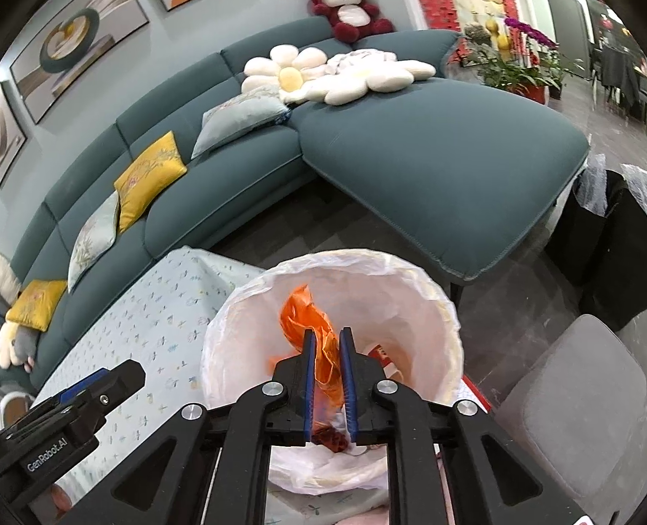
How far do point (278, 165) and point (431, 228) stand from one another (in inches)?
24.86

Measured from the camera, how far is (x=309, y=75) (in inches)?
44.72

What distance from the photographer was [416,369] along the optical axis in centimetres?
31.9

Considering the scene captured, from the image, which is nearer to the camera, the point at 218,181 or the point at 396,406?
the point at 396,406

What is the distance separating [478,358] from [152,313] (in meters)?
0.74

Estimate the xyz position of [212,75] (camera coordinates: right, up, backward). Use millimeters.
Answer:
(-611, 1050, -1082)

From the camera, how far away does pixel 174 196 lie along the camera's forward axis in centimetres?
85.2

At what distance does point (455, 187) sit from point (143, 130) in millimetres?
1510

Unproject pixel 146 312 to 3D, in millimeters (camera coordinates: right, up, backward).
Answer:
(-335, -91, -406)

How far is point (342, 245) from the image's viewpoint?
96.8 cm

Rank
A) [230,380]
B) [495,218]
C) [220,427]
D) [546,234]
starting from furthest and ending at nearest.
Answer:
1. [546,234]
2. [495,218]
3. [230,380]
4. [220,427]

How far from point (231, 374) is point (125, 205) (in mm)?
1088

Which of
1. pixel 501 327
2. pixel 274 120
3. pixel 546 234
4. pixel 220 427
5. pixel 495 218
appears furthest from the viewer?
pixel 274 120

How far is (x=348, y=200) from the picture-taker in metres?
1.12

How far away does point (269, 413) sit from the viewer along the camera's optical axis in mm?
69

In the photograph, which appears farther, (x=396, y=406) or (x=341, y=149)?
(x=341, y=149)

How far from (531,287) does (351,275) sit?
25.89 inches

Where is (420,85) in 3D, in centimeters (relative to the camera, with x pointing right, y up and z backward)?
(33.0, 61.3, -70.2)

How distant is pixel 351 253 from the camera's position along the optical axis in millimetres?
291

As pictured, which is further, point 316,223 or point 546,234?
point 316,223

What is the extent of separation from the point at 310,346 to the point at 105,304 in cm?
111.6

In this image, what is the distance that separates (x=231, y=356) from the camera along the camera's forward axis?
27.0 cm

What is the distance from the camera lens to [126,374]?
107 mm
